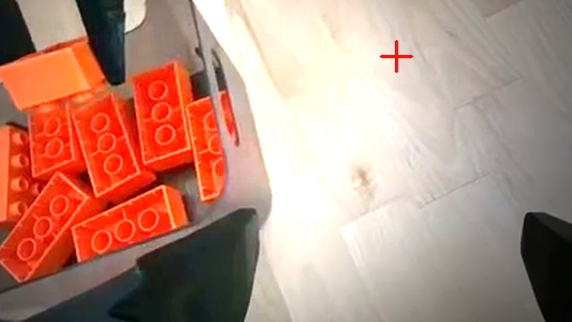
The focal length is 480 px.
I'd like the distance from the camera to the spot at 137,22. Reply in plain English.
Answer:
Estimated at 37.4cm.
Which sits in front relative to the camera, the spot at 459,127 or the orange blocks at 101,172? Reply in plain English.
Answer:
Should be the spot at 459,127.
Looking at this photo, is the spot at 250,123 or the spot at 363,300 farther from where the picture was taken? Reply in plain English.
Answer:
The spot at 250,123 lies farther out.
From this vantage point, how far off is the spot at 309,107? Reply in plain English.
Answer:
The camera is 30.9cm from the spot at 309,107.
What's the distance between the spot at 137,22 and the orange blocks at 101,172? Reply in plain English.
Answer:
Looks like 12.5cm.
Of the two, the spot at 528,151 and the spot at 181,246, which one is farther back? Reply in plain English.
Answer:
The more distant is the spot at 528,151.
